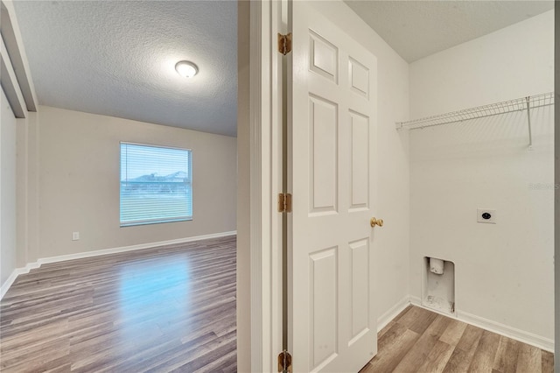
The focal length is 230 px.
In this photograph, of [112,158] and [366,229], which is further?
[112,158]

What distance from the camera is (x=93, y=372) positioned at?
1.49 m

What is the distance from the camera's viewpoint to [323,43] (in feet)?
4.17

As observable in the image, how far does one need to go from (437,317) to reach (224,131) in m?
4.73

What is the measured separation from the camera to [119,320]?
2.08 m

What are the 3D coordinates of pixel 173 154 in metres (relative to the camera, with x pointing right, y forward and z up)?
(-2.20, 4.84, 0.66)

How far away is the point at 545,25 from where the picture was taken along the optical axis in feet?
5.49

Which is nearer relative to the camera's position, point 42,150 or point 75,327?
point 75,327

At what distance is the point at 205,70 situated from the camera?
2656mm

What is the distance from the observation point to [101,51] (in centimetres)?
225

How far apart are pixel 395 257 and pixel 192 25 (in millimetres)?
2683

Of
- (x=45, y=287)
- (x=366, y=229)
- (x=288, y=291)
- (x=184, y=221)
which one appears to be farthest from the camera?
(x=184, y=221)

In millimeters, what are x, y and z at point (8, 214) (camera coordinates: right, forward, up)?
(-3195, 2756, -334)

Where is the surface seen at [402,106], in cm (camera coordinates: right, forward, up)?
(118, 226, 77)

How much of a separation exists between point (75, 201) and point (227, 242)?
2661 mm

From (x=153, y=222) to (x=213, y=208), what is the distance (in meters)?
1.27

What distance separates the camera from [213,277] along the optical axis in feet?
9.89

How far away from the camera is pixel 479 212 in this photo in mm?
1969

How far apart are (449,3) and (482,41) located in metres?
0.60

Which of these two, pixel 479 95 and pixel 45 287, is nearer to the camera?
pixel 479 95

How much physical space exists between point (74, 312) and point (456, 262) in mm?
3536

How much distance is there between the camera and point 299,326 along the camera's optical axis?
114 cm

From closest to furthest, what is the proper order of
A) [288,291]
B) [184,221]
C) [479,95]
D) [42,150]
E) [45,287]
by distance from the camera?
[288,291]
[479,95]
[45,287]
[42,150]
[184,221]
